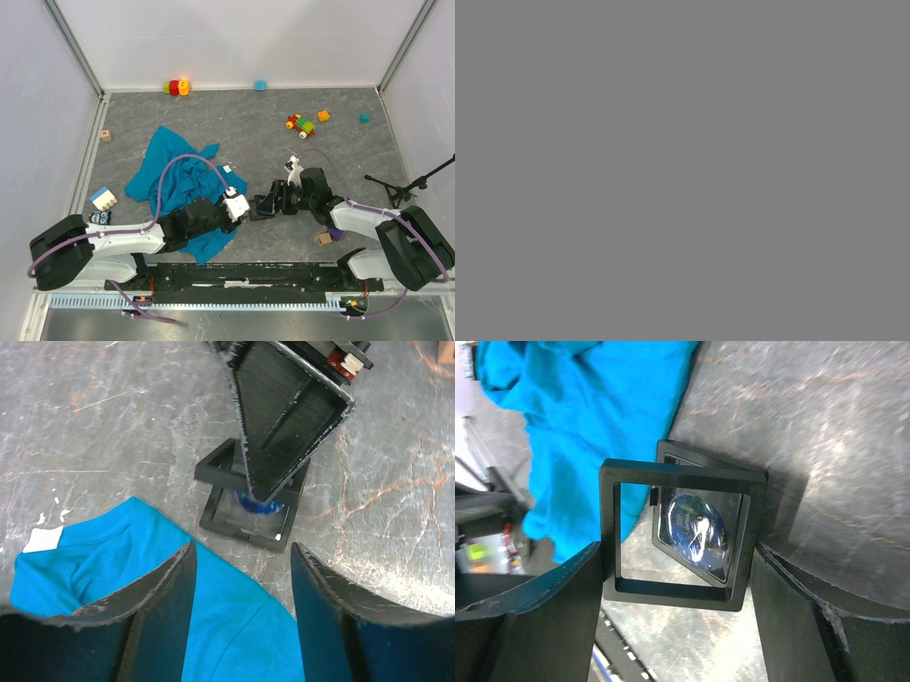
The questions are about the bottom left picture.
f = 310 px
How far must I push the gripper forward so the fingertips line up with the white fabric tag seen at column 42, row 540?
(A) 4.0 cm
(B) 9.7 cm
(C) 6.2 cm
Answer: (C) 6.2 cm
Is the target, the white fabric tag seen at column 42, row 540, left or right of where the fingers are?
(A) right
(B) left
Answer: (B) left
